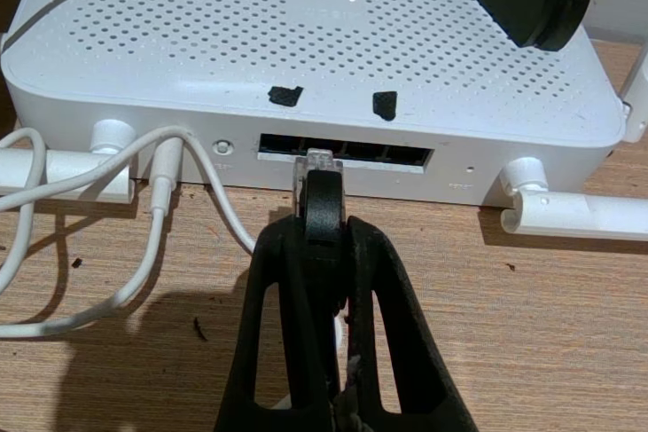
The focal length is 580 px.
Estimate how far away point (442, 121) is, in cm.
17.8
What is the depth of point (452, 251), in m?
0.195
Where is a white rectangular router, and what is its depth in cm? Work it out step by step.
Position in the image: (335, 15)
Endpoints: (8, 33), (609, 81)
Size in pixels = √((609 - 8)² + (81 - 33)²) = 603 px
Actual size ≈ 19.8 cm
Distance = focal length × actual size / size in pixels = 580 × 19.8 / 603 = 19.0 cm
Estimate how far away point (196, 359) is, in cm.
16.5
